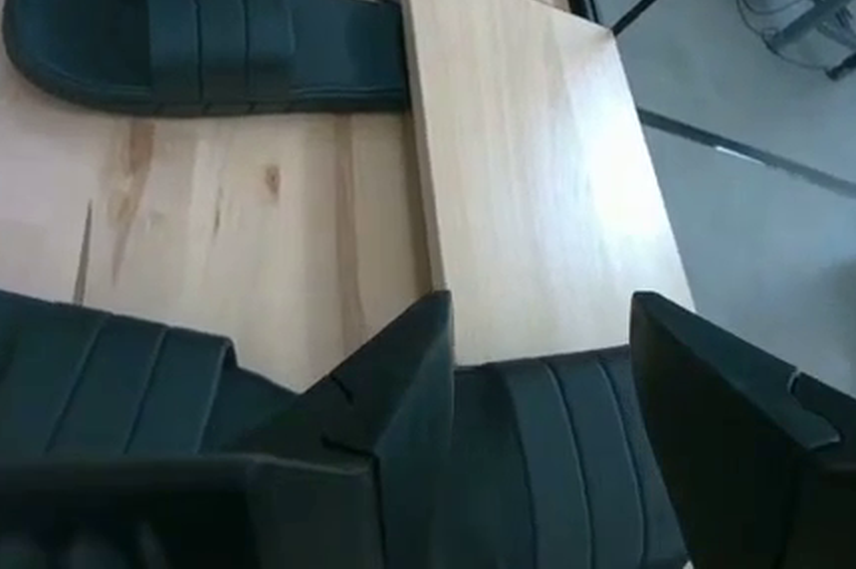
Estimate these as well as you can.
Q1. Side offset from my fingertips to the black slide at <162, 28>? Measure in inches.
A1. 6.6 inches to the left

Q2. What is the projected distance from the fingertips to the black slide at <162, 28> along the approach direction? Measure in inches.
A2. 8.5 inches

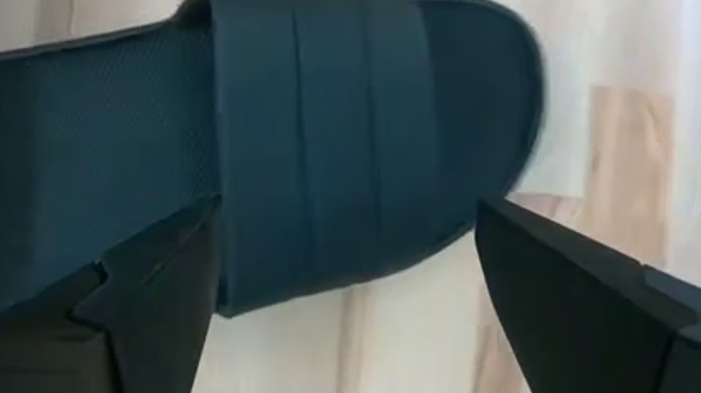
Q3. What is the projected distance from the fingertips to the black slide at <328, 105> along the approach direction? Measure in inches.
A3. 1.8 inches

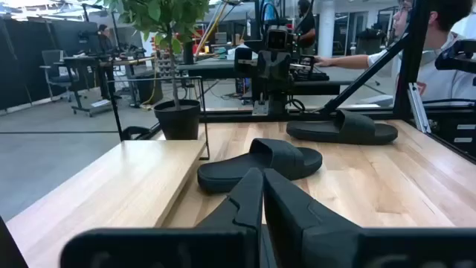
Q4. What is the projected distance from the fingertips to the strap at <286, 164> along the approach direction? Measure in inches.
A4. 11.0 inches

